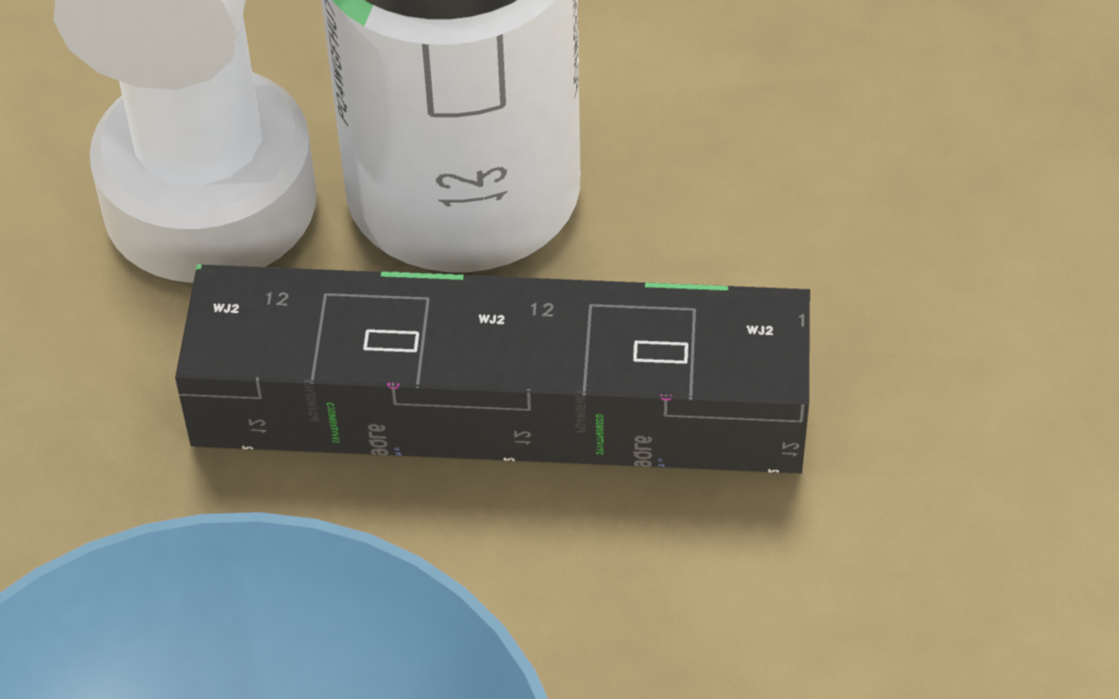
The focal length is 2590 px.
<question>farther from camera: the spot at pixel (139, 260) or the spot at pixel (333, 591)?
1) the spot at pixel (139, 260) 2) the spot at pixel (333, 591)</question>
<answer>1) the spot at pixel (139, 260)</answer>
<question>Please verify whether the lens is less than 200 cm from the box at pixel (496, 368).
1) Yes 2) No</question>
<answer>1) Yes</answer>
<question>Could you work out the distance between the box at pixel (496, 368) and the spot at pixel (139, 260)?
1) 13.8 cm 2) 7.7 cm</question>
<answer>1) 13.8 cm</answer>
